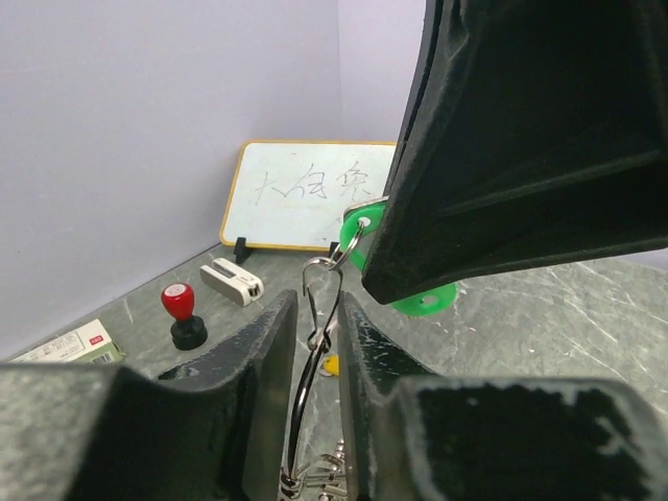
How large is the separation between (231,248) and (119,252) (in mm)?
168

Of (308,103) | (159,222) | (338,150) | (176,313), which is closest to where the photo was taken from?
(176,313)

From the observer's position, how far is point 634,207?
9.0 cm

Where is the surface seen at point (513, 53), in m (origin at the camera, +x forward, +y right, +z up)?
(0.076, 0.034, 0.037)

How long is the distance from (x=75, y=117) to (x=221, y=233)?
24.6 cm

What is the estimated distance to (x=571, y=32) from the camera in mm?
72

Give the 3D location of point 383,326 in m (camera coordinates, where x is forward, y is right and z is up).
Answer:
(0.499, 0.062, -0.089)

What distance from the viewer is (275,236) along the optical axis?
0.64 meters

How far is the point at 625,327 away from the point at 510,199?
0.49 m

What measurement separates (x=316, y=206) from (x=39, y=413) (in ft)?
2.06

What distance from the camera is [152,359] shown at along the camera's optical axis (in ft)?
1.55

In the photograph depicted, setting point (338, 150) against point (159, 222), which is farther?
point (338, 150)

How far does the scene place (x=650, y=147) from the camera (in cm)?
7.6

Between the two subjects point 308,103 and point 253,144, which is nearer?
point 253,144

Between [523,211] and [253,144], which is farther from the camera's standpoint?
[253,144]

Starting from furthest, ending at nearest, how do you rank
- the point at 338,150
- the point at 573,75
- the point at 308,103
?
the point at 308,103
the point at 338,150
the point at 573,75

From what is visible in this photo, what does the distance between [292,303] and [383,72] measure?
735 mm

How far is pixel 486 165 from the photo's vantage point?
93 mm

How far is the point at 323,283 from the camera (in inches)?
23.08

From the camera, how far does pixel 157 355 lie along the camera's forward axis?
1.573 feet

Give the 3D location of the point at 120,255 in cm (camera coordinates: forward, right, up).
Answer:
(59.9, -31.3, -0.3)

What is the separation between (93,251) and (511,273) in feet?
1.93

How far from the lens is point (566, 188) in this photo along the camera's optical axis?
3.70 inches
